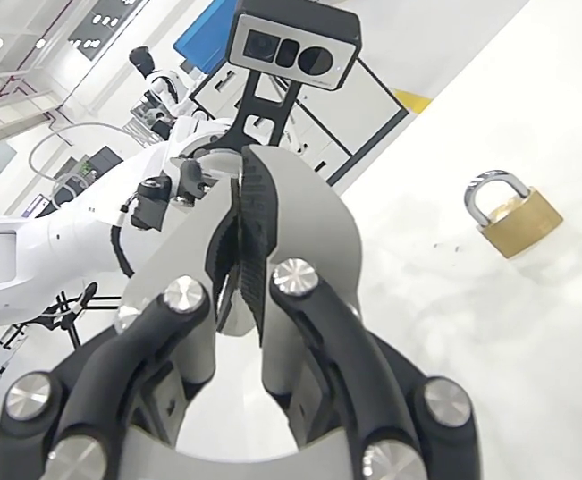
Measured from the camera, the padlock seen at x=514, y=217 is 30.6 centimeters away.
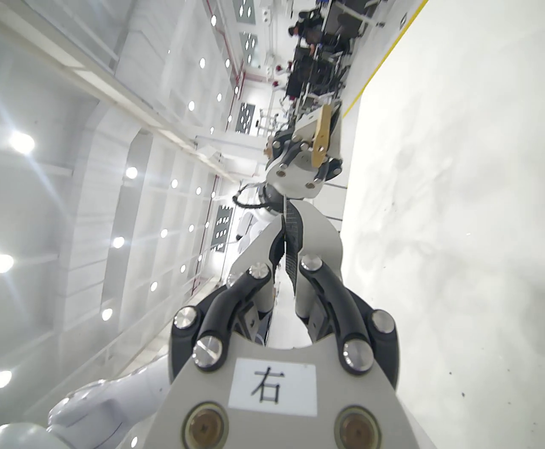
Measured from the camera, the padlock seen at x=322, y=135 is 17.3 centimeters away.
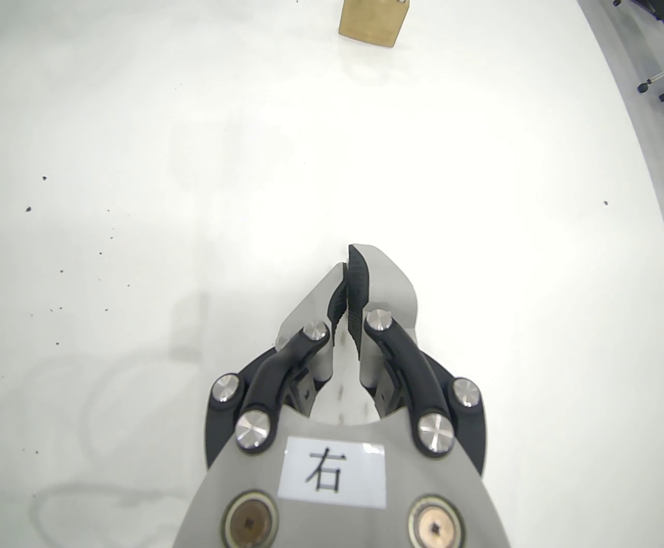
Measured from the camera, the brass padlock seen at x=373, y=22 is 17.0 centimeters away.
